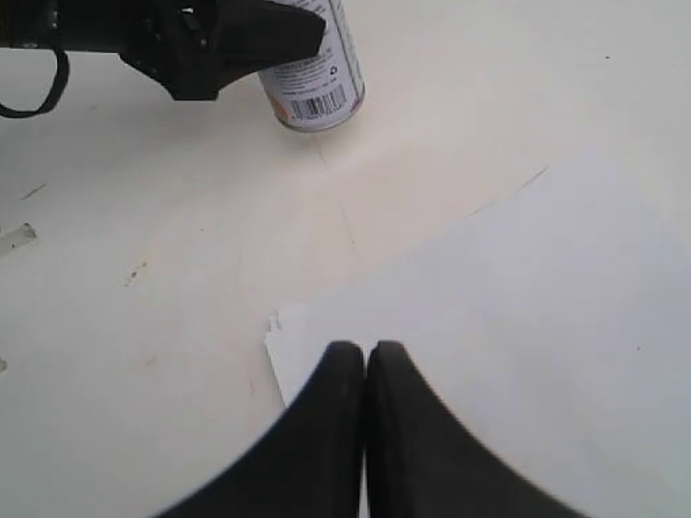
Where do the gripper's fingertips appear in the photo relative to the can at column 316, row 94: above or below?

Below

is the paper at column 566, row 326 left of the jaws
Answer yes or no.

No

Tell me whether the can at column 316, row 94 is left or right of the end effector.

left

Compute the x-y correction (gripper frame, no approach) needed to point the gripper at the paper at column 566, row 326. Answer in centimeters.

right by 10.8, down by 8.8

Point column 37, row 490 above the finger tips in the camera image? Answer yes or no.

No

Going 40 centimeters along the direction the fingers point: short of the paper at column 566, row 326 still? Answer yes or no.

No

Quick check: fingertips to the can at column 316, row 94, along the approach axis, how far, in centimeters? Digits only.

29.9

